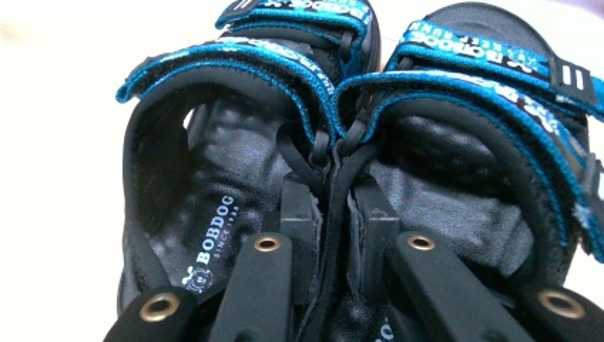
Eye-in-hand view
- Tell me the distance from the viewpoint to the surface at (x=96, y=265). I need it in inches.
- Around 7.2 in.
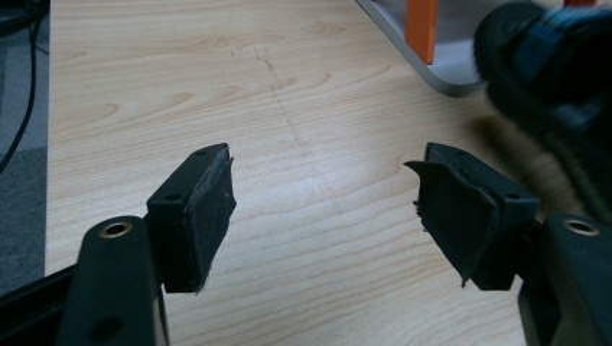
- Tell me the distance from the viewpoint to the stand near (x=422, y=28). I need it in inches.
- Around 10.9 in.
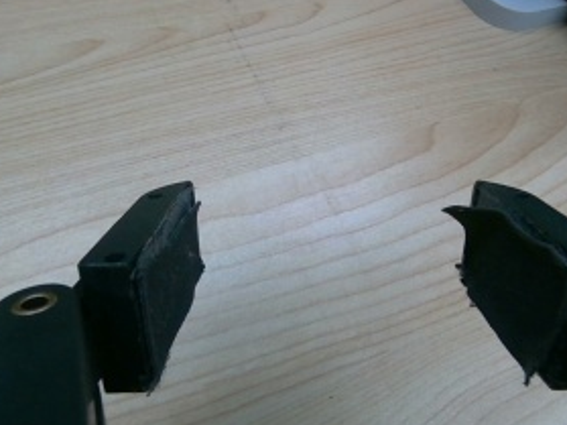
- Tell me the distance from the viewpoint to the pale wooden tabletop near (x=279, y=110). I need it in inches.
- Around 8.0 in.
